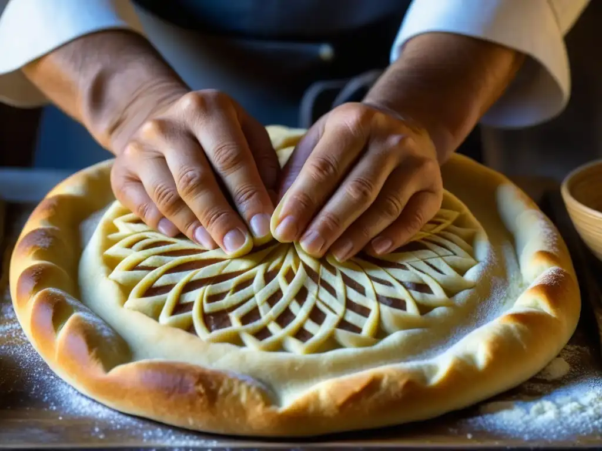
Out of the baked crust @ 284,379 and the spot at pixel 436,71, which one is the farther away?

The spot at pixel 436,71.

Please determine how far apart the spot at pixel 324,180 and the baked crust @ 284,379 are. Measure in cm.

13.4 centimetres.

what is distance of the spot at pixel 324,180 to the camera
Measure in cm.

61.6 centimetres.

How far does the spot at pixel 135,161 lie from the point of view of this shot (cm)?

65.0 centimetres.

